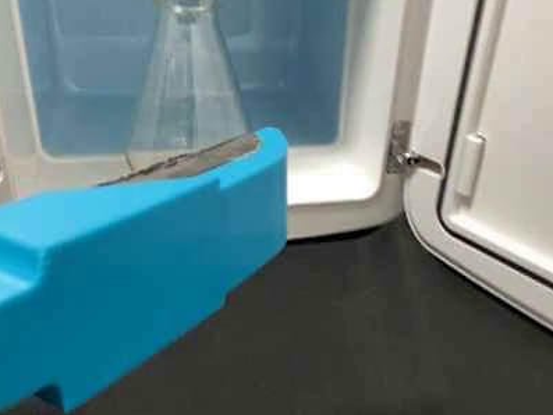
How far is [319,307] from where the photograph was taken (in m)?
0.309

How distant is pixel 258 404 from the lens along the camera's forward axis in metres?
0.248

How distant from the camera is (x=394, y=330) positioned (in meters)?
0.294

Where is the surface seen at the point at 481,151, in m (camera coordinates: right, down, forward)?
(0.105, -0.029, 0.307)

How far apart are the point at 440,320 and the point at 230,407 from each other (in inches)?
4.69

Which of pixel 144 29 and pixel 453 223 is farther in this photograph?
pixel 144 29

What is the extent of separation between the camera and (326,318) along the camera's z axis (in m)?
0.301

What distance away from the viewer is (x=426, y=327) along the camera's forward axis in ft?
0.977

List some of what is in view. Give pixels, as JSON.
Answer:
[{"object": "clear glass conical flask", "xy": [188, 41]}]

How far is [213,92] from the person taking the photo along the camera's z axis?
36.2 centimetres

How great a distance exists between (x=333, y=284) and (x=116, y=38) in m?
0.281

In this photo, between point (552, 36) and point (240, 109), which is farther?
point (240, 109)

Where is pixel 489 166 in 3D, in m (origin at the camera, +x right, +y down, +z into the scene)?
(0.110, -0.021, 0.308)

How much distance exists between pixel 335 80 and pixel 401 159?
0.105 m

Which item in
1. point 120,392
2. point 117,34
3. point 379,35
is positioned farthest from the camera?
point 117,34

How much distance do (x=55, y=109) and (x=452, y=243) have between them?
30.0 cm

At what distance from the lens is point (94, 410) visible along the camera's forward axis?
243mm

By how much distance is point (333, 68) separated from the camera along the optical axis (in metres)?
0.425
